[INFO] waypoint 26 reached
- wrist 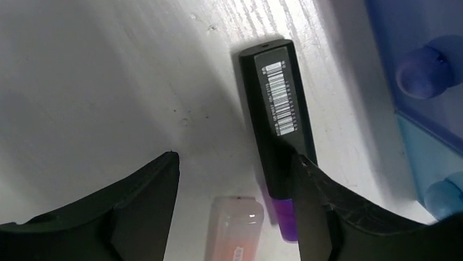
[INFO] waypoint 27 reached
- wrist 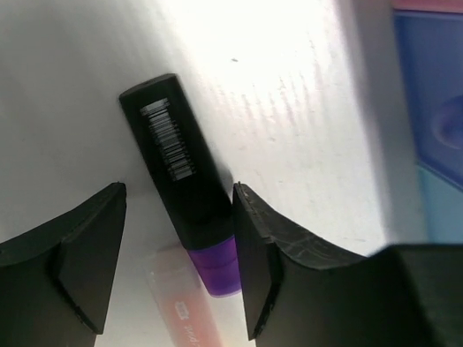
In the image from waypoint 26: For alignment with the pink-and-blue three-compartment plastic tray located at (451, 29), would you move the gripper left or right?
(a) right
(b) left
a
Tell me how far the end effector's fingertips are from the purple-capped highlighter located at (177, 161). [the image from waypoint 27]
1.7 centimeters
